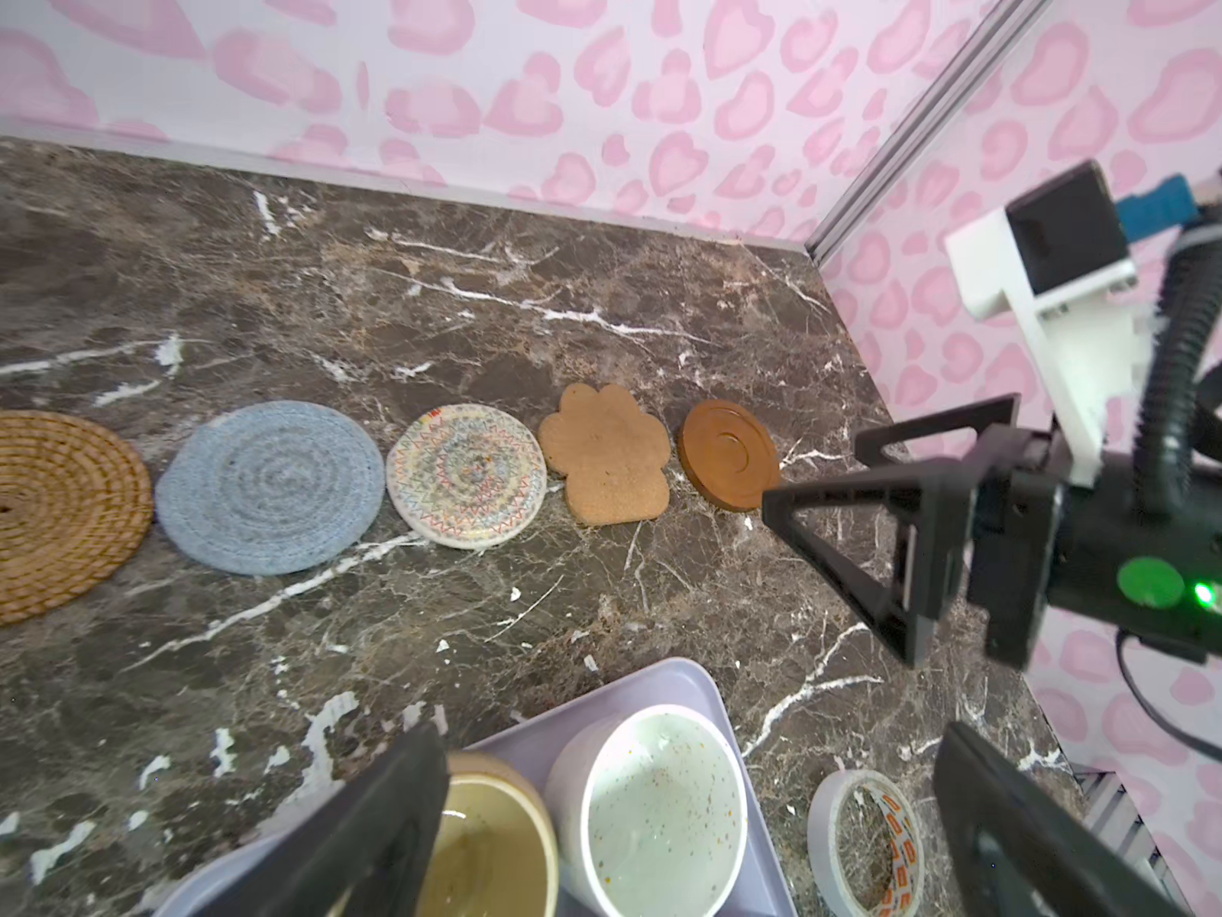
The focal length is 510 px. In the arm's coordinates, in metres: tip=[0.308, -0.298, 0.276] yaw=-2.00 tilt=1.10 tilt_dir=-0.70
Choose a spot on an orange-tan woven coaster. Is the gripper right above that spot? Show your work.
Orange-tan woven coaster: at (96, 482)
Where the gripper would land: (487, 788)
Offset right in the image: about -0.208 m
Offset up in the image: about 0.130 m
Image right, in the arm's axes = (cos(yaw), sin(yaw)) = (cos(-2.00), sin(-2.00)) = (-0.416, -0.909)
Image up, in the arm's axes = (-sin(yaw), cos(yaw)) = (0.909, -0.416)
Move = offset right * image right + offset up * image up = -0.208 * (-0.416, -0.909) + 0.130 * (0.909, -0.416) = (0.205, 0.135) m
New position = tip + move = (0.308, -0.298) + (0.205, 0.135) = (0.513, -0.163) m
Length of the move = sqrt(0.205^2 + 0.135^2) = 0.245 m
Lined up (within 0.02 m)? 0.245 >= 0.02, so no
